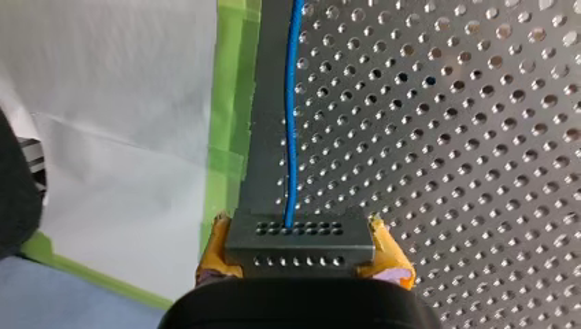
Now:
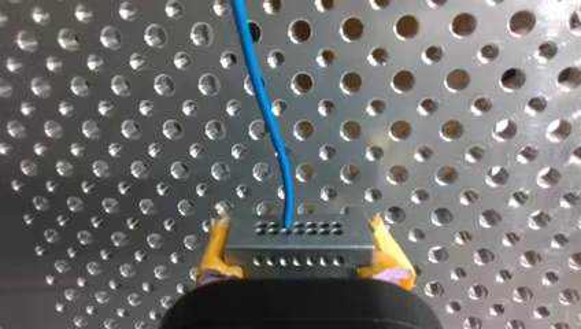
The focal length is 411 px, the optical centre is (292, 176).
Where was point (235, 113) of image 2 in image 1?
[410, 216]
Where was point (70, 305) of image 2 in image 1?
hidden
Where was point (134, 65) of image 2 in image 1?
[366, 183]
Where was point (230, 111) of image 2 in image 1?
[408, 215]
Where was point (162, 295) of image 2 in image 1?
hidden
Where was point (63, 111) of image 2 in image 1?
[319, 192]
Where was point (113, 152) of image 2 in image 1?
hidden
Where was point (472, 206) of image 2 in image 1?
[528, 293]
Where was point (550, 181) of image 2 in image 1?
[573, 292]
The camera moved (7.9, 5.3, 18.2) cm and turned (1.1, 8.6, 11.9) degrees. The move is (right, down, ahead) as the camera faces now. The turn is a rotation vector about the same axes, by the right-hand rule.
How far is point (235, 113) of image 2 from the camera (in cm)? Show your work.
Match in image 1: (410, 216)
Lens distortion: small
Without the rotation = (410, 216) rotated by (-1.1, -8.6, -11.9) degrees = (352, 204)
Disparity in x = 352 - 235 = 117 px
Pixels from centre = 352 - 292 = 60 px
Depth = (focal length · move right - pixels from centre · move ahead) / disparity = (411 · 7.9 - 60 · 18.2) / 117 = (3246.9 - 1092) / 117 = 2154.9 / 117 = 18.4 cm
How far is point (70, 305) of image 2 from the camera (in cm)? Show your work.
Match in image 1: hidden, so can't triangulate
Depth ≈ 24.6 cm
